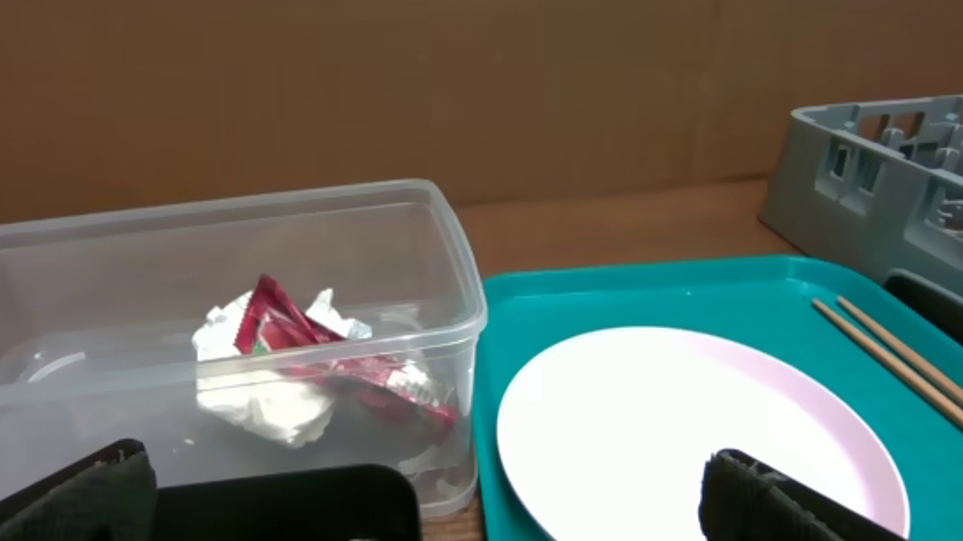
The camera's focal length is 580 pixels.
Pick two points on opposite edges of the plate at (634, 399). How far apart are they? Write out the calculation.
Actual span ≈ 18.3 cm
Edges: (500, 456), (889, 456)
Apparent span = 889 − 500 = 389 px
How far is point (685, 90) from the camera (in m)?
0.583
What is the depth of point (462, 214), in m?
0.606
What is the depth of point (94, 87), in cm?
54.5
